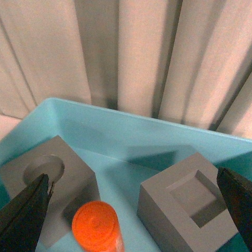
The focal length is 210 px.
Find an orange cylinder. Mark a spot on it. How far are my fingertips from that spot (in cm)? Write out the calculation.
Where the fingertips would meet: at (124, 175), depth ~ 10.0 cm
Orange cylinder: at (95, 226), depth ~ 20.6 cm
Ahead = object depth - fingertip depth = 20.6 - 10.0 = 10.6 cm
Right of the fingertips ~ -2.0 cm
Down from the fingertips ~ 7.4 cm
Straight-line distance = sqrt(ahead**2 + right**2 + down**2) = sqrt(10.6**2 + (-2.0)**2 + 7.4**2) = 13.1 cm
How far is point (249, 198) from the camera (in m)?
0.079
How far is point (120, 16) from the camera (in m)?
0.220
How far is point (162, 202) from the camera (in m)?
0.221
